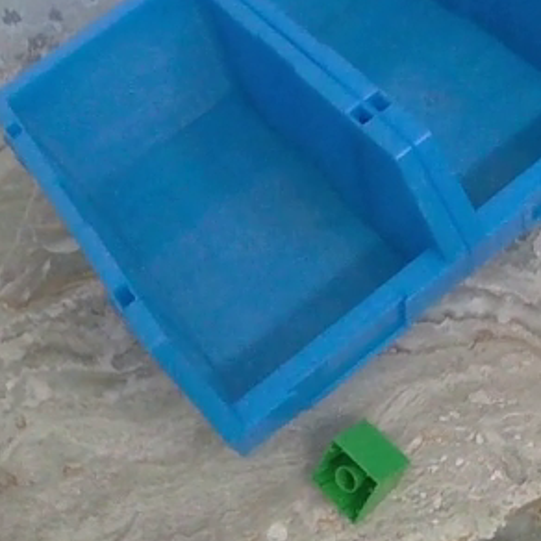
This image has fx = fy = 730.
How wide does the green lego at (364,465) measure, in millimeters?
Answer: 42 mm.
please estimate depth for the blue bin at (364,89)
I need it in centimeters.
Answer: 35.7 cm.
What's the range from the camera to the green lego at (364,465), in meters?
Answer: 0.347 m.
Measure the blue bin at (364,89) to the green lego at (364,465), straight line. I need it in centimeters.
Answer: 18.2 cm.
